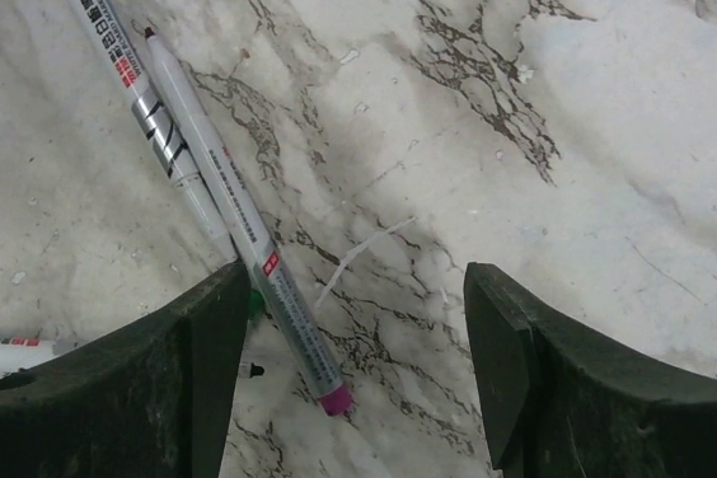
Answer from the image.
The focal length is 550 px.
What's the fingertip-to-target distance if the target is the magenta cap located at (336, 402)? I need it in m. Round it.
0.05 metres
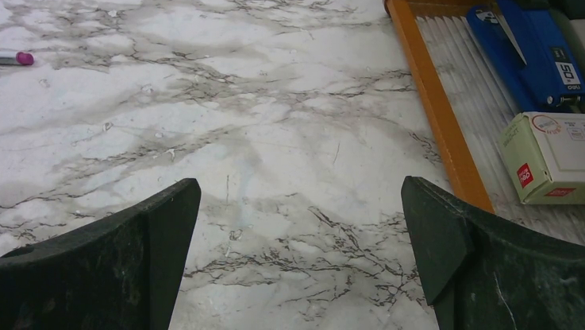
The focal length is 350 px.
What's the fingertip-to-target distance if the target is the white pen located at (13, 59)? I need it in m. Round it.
0.30 metres
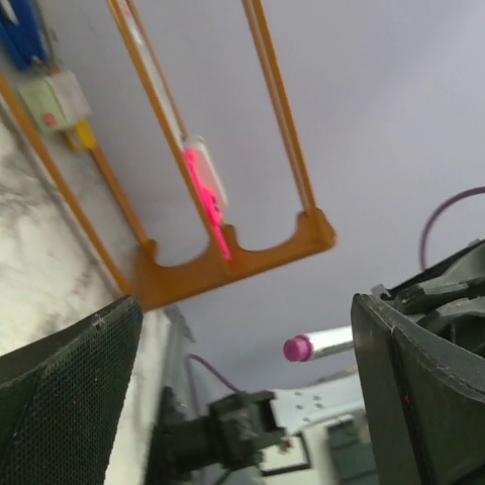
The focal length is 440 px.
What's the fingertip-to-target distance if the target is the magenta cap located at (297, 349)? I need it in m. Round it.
0.04 metres
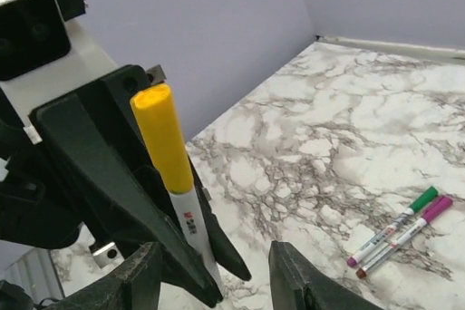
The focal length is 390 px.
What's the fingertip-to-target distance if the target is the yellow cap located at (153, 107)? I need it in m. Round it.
0.06 metres
